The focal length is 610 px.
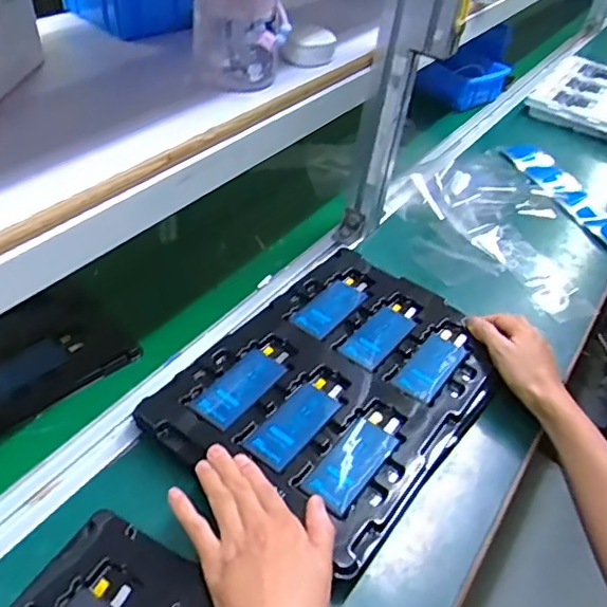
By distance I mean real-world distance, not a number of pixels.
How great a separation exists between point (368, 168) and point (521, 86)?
1.858 feet

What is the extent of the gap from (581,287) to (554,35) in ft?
3.014

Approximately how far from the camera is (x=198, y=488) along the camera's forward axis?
48.4 cm

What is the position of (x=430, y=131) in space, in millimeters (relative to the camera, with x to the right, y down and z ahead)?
(237, -319, 1138)

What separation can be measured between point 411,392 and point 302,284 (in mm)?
181

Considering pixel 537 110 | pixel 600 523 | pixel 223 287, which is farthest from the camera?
pixel 537 110

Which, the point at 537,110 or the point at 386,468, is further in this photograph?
the point at 537,110

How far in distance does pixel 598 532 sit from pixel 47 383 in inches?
19.74

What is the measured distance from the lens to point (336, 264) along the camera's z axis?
723mm

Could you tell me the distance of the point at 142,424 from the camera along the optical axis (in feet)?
1.765

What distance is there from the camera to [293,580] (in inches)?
16.03

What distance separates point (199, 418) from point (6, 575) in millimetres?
184

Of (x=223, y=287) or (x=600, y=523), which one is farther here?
(x=223, y=287)

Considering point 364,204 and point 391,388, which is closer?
point 391,388

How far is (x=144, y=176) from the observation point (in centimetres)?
45.8

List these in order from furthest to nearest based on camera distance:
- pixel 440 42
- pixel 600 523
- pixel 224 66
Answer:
pixel 440 42, pixel 224 66, pixel 600 523

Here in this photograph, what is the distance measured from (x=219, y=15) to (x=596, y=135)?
0.812 m

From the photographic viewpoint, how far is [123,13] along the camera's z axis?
2.018ft

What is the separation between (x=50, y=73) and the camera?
1.818 feet

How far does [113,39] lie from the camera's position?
0.632 meters

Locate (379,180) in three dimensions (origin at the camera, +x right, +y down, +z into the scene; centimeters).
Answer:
(9.4, -15.3, 76.1)

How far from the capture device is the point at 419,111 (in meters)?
1.093

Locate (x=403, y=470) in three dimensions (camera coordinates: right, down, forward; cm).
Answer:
(8.5, 14.2, 52.2)
